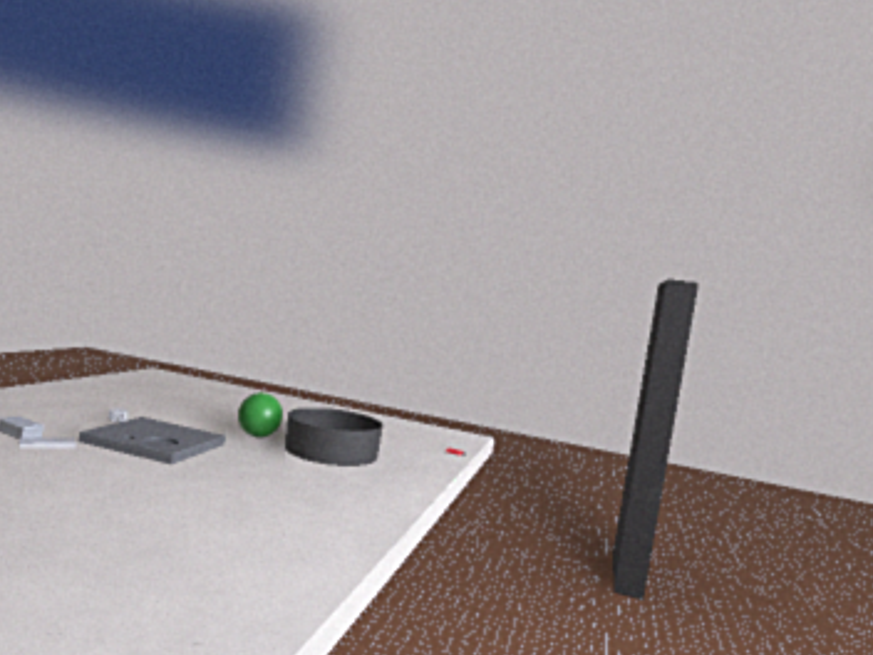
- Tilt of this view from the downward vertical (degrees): 86
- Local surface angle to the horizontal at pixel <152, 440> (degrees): 2
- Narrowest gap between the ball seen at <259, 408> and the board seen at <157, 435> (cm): 4.4
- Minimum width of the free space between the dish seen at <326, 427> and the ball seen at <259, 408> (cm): 1.5
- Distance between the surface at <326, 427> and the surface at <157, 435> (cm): 25.9
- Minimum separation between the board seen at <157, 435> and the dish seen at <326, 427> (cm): 8.4
